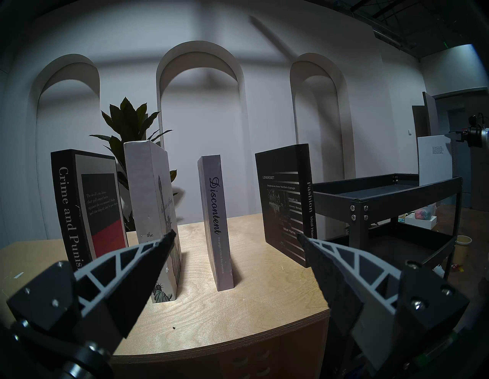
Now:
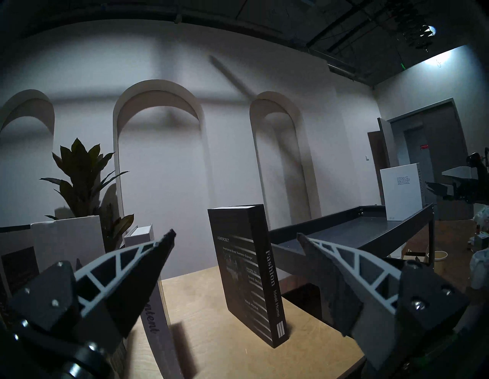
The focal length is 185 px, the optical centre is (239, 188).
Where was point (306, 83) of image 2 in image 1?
[350, 47]
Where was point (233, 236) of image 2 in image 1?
[279, 172]
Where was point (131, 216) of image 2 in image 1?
[174, 172]
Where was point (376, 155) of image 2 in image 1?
[420, 131]
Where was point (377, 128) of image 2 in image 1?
[422, 103]
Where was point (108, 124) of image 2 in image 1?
[151, 85]
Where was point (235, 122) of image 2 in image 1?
[274, 83]
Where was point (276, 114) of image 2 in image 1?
[317, 78]
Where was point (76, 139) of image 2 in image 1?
[125, 98]
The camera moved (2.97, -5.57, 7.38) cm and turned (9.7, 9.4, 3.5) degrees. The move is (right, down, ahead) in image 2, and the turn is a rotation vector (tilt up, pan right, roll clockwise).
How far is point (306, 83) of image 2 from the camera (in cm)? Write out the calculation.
Same point in image 1: (350, 47)
Lens distortion: too large to triangulate
Depth by eye ~ 239.9 cm
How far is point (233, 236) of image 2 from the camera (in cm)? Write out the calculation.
Same point in image 1: (279, 172)
Lens distortion: small
With the camera's turn undone = (279, 172) rotated by (-9.7, -9.4, -3.5) degrees = (248, 202)
Disparity in y = 202 - 236 = -34 px
Pixels from centre = 202 - 188 = 14 px
Depth = (focal length * move down - pixels from centre * move ahead) / disparity = (185 * (-5.57) - 14 * 7.38) / (-34) = (-1030.45 - 103.32) / (-34) = -1133.77 / (-34) = 33.3 cm
